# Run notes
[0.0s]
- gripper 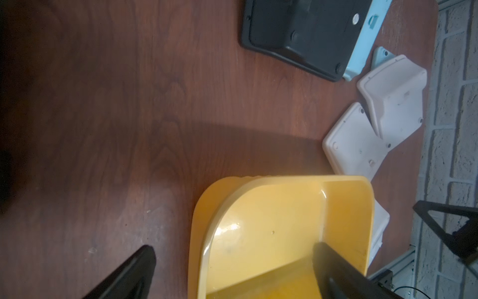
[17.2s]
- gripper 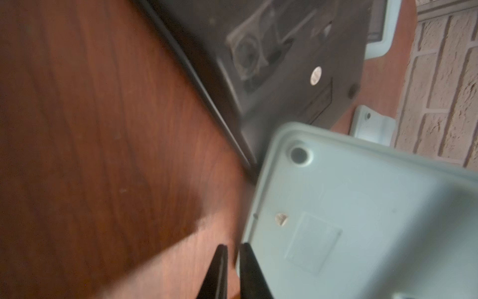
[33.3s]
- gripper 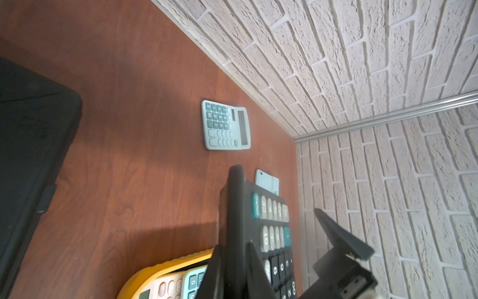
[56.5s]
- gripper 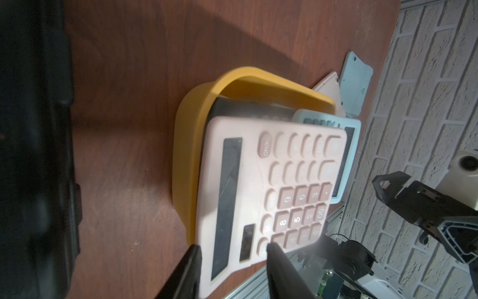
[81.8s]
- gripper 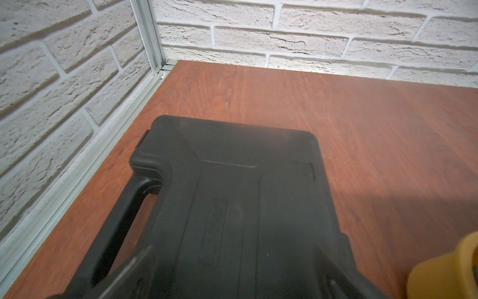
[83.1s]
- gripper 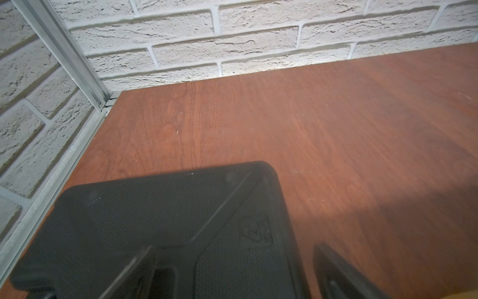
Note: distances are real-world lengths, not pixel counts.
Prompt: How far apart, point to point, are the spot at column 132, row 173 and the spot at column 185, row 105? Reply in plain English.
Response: Best guess: 0.153 m.

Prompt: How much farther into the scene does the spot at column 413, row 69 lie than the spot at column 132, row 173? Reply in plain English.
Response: Something like 0.107 m.

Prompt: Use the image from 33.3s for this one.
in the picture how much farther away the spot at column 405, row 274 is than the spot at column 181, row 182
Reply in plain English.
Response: It's 0.213 m farther away.

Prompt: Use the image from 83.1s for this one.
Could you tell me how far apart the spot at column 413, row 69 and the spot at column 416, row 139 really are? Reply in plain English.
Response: ~0.215 m

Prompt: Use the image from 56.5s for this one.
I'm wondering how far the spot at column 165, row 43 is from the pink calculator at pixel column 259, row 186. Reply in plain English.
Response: Roughly 0.134 m.

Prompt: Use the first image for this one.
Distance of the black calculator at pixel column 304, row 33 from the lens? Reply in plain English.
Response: 0.172 m.

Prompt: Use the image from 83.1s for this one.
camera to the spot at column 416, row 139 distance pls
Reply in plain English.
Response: 0.227 m, roughly.

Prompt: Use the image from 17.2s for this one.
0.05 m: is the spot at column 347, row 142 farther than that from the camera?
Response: Yes.

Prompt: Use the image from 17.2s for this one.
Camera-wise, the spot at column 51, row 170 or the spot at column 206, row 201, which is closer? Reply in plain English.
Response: It's the spot at column 51, row 170.

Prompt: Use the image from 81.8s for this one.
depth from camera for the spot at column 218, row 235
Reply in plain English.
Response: Estimated at 0.115 m.

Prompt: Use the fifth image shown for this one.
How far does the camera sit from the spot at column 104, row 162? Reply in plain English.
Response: Somewhere near 0.232 m.

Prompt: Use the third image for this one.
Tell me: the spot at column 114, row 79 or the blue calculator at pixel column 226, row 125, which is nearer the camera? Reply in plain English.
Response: That's the spot at column 114, row 79.

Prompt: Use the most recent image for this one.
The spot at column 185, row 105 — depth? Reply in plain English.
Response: Close to 0.325 m.

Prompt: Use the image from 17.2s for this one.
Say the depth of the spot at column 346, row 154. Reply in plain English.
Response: It's roughly 0.086 m from the lens.

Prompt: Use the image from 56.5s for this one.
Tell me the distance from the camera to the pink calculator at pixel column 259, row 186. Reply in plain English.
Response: Roughly 0.121 m from the viewpoint.

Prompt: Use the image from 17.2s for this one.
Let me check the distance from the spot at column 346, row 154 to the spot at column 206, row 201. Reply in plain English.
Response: ~0.083 m

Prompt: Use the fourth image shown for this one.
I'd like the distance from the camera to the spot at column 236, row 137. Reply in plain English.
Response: 0.105 m.

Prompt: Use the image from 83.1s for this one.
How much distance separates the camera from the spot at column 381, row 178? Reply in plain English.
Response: 0.194 m.

